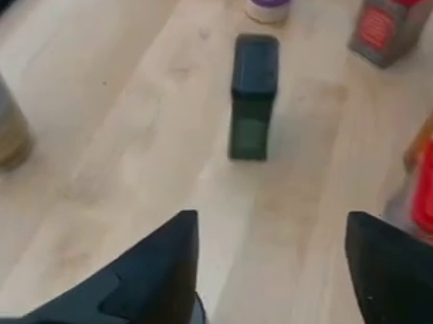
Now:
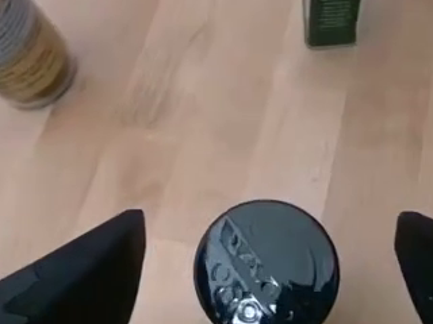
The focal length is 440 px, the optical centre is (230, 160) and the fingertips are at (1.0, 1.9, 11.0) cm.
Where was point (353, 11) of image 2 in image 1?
[263, 137]
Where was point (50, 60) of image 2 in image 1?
[12, 137]
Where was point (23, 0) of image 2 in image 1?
[1, 87]
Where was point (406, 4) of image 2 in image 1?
[308, 136]
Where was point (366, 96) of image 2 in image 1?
[269, 204]
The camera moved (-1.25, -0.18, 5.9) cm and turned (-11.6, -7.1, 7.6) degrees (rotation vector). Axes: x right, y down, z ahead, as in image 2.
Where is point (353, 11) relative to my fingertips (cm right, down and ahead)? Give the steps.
Match in image 1: (263, 137)
Lens distortion: small
With the camera's turn undone = (263, 137) rotated by (11.6, 7.1, -7.6) degrees = (311, 36)
Parallax in x = 311 - 353 = -42 px
Pixels from centre = 311 - 230 = 81 px
Depth = (focal length * move right - pixels from centre * move ahead) / parallax = (440 * (-1.25) - 81 * 5.9) / (-42) = (-550 - 477.9) / (-42) = -1027.9 / (-42) = 24.5 cm
Right of the camera = (x - centre x) * depth / focal length = (353 - 230) * 24.5 / 440 = 6.8 cm
Down from the camera = (y - centre y) * depth / focal length = (11 - 160) * 24.5 / 440 = -8.3 cm
Offset = (right, down, depth) - fingertips = (6.8, -8.3, 24.5) - (1.0, 1.9, 11.0) = (5.8, -10.2, 13.5) cm
If I closed now, would that point be between the fingertips? no
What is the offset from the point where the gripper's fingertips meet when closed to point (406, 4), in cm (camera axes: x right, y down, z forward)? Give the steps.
Match in image 1: (308, 136)
Lens distortion: small
With the camera's turn undone = (308, 136) rotated by (11.6, 7.1, -7.6) degrees = (359, 28)
Parallax in x = 359 - 406 = -47 px
Pixels from centre = 359 - 230 = 129 px
Depth = (focal length * move right - pixels from centre * move ahead) / parallax = (440 * (-1.25) - 129 * 5.9) / (-47) = (-550 - 761.1) / (-47) = -1311.1 / (-47) = 27.9 cm
Right of the camera = (x - centre x) * depth / focal length = (406 - 230) * 27.9 / 440 = 11.2 cm
Down from the camera = (y - centre y) * depth / focal length = (4 - 160) * 27.9 / 440 = -9.9 cm
Offset = (right, down, depth) - fingertips = (11.2, -9.9, 27.9) - (1.0, 1.9, 11.0) = (10.2, -11.8, 16.9) cm
If I closed now, would that point be between the fingertips? no
